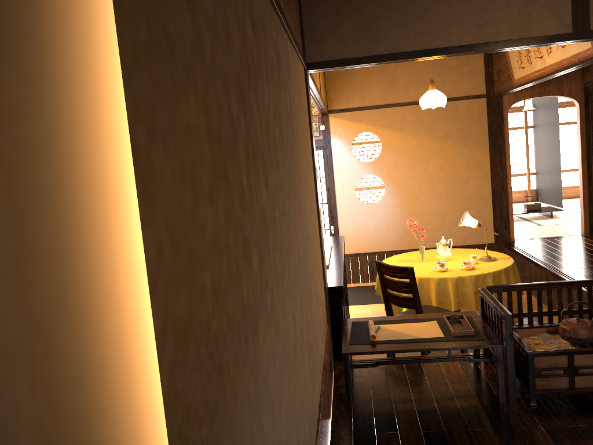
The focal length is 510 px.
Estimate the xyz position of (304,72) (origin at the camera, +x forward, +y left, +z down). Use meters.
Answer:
(3.27, -0.05, -0.86)

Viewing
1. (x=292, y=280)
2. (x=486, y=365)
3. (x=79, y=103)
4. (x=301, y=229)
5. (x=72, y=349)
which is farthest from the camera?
(x=486, y=365)

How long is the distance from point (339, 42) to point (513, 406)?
238 cm

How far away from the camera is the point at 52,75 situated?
513 mm

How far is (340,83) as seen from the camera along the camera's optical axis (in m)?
7.13

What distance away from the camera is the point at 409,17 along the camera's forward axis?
324 centimetres

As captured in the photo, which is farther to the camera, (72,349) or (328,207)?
(328,207)

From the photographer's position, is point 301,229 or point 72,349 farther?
point 301,229

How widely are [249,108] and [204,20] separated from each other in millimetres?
366

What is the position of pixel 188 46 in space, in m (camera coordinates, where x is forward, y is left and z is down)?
(0.77, 0.16, -0.24)

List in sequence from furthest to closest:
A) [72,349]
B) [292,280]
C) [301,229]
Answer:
[301,229] > [292,280] > [72,349]

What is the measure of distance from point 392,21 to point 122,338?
307 cm

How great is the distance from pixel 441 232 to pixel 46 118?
23.3ft

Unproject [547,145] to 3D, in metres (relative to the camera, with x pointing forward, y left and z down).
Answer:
(10.27, -5.02, -1.24)

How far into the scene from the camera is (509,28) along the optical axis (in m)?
3.20

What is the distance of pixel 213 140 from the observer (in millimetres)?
872

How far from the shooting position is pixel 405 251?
23.9 feet

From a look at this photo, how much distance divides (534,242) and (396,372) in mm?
4454

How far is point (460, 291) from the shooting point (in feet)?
15.1

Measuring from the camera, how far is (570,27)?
3161 mm

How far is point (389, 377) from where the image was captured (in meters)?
3.28

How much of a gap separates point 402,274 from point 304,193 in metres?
1.82
